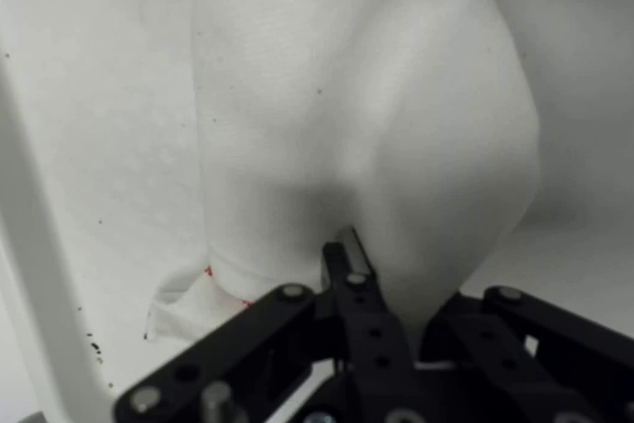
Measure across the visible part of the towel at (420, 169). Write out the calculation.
Real span ≈ 12.0 cm
Edges: (202, 169), (539, 169)
Span in the image = 539 - 202 = 337 px
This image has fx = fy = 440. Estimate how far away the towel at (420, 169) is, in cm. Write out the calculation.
Distance = focal length × real span / span in the image = 440 × 12.0 / 337 = 15.7 cm
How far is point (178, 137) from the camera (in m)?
0.19
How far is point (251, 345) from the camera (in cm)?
9.8
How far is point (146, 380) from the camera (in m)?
0.09
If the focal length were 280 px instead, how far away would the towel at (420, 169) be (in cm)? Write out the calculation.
Distance = focal length × real span / span in the image = 280 × 12.0 / 337 = 10.0 cm
